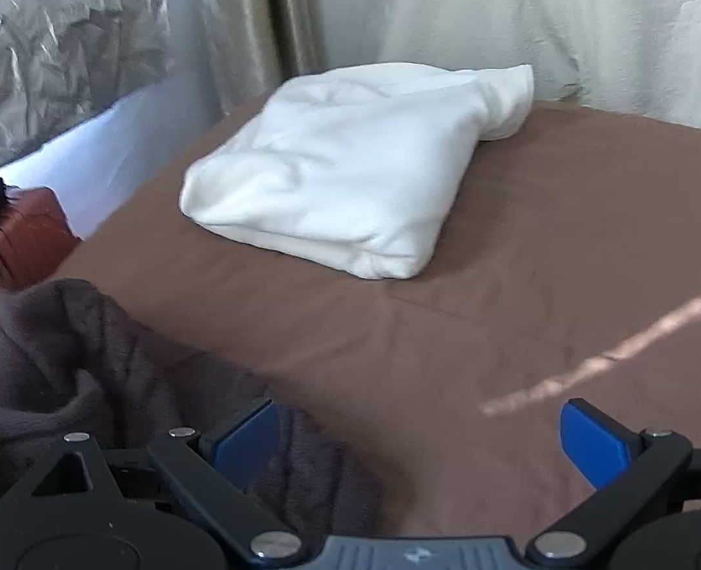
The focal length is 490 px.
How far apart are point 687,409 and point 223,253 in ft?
1.34

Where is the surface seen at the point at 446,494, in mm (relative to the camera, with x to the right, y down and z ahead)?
(52, 118, 257)

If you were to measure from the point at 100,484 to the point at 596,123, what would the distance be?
2.067 feet

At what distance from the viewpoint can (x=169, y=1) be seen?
36.54 inches

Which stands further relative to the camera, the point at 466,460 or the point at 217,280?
the point at 217,280

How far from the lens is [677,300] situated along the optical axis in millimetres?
320

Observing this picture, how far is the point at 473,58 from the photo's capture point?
794 millimetres

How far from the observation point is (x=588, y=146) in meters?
0.50

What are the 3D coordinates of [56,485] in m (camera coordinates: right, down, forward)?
(-0.062, 0.039, 0.082)

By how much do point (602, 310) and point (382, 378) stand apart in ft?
0.55

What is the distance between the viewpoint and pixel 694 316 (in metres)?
0.30

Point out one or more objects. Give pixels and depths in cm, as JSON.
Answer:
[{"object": "brown-sheeted bed", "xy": [572, 254], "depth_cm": 37.8}, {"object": "crumpled dark knit sweater", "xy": [84, 371], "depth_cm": 29.0}, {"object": "folded white garment", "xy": [344, 182], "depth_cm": 40.5}]

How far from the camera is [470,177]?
0.48 m

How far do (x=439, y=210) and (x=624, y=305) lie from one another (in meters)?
0.17

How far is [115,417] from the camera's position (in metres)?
0.29

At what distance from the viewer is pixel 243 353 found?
1.195 ft

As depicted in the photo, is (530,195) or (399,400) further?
(530,195)

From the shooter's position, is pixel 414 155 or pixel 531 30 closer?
pixel 414 155
